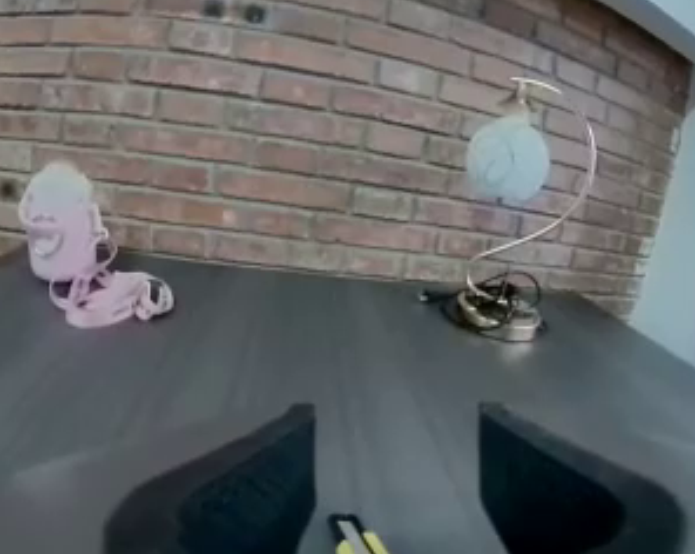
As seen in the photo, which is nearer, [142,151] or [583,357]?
[583,357]

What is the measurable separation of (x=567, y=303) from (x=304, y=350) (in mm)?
579

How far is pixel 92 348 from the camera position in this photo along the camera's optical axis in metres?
0.357

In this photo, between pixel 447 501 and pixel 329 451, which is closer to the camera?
pixel 447 501

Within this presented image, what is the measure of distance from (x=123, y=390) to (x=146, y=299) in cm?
15.0

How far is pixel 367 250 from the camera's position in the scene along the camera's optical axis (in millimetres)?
665

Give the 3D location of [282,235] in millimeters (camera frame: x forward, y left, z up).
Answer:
(638, 118, 73)

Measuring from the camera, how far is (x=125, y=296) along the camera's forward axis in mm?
430

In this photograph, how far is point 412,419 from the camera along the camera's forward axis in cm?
33.7

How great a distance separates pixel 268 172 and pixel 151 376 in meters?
0.384

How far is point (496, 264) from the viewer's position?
707 millimetres

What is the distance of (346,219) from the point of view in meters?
0.639

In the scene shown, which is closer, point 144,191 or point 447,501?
point 447,501

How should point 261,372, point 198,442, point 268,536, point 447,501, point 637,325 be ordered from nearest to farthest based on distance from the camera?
point 268,536, point 447,501, point 198,442, point 261,372, point 637,325

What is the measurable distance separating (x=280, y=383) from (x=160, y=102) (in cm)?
50.1

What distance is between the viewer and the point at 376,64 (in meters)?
0.545

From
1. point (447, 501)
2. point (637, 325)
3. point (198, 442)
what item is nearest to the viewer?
point (447, 501)

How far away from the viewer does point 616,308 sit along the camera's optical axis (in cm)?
80.4

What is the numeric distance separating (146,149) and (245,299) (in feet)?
1.041

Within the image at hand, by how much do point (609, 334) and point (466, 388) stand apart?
386 millimetres

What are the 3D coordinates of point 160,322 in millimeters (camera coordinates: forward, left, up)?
(433, 235, -60)

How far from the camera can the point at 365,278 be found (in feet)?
2.226

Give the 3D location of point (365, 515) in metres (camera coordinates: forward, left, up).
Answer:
(0.235, -0.008, -0.173)
